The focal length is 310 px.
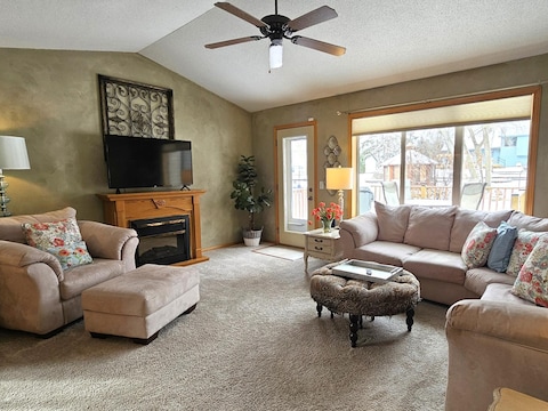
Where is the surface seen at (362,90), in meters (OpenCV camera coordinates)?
(1.28, -1.64, 4.36)

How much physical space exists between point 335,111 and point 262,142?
1.64m

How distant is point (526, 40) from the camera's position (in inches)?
110

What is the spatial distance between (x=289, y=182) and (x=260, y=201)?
25.9 inches

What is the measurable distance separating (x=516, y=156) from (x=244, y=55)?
11.5 ft

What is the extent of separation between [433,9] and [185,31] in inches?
107

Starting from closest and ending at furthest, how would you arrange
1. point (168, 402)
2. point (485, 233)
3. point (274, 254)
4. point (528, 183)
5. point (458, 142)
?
1. point (168, 402)
2. point (485, 233)
3. point (528, 183)
4. point (458, 142)
5. point (274, 254)

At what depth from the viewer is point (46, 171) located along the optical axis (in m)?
3.92

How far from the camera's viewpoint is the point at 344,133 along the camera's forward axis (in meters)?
4.64

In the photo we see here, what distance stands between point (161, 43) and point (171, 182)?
182 cm

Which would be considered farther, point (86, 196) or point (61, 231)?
point (86, 196)

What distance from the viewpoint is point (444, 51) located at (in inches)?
126

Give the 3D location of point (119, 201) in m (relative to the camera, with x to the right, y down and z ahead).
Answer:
(-1.92, -0.05, 4.11)

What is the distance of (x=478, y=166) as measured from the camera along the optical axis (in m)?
3.61

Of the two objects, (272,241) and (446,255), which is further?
(272,241)

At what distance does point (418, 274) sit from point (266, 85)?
348cm

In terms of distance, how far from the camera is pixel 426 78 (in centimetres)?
372

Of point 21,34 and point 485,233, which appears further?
point 21,34

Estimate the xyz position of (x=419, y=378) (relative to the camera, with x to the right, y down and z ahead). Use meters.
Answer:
(0.93, 1.10, 1.92)

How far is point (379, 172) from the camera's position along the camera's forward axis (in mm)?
4534

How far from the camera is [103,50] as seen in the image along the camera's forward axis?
420 cm

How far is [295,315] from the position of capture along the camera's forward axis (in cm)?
286

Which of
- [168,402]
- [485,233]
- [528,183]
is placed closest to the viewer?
[168,402]
